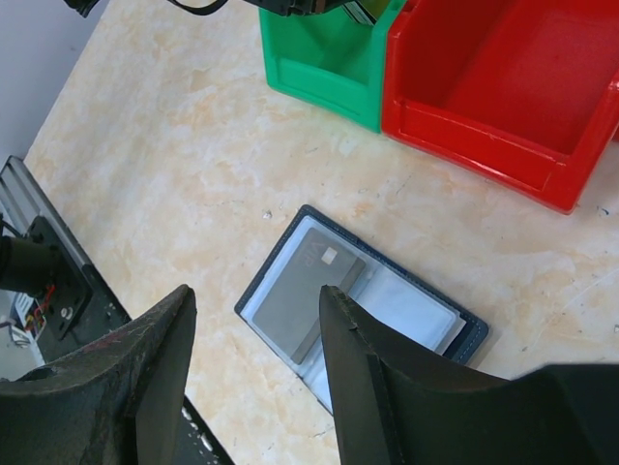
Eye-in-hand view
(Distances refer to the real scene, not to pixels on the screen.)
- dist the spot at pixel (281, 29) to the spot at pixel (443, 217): 18.6 cm
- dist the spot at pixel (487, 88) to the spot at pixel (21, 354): 56.7 cm
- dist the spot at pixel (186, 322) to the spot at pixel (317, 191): 21.9 cm
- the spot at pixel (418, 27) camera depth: 23.9 cm
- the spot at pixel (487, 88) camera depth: 28.2 cm
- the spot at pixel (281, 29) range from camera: 32.0 cm
